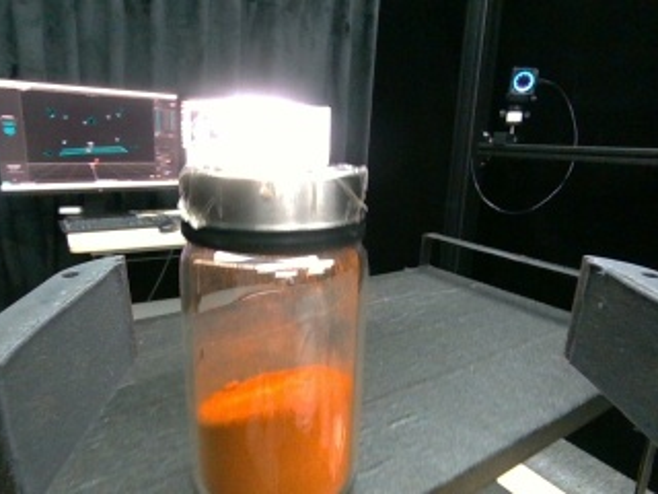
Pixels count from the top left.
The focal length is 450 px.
1. what depth is point [572, 89] at
Tell me briefly.
Estimated at 4.0 ft.
2. Checking: how far is the lit monitor from my camera right now? Tell me briefly.
4.6 ft.
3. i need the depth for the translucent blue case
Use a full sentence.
I can't answer that: there isn't a translucent blue case in the photo.
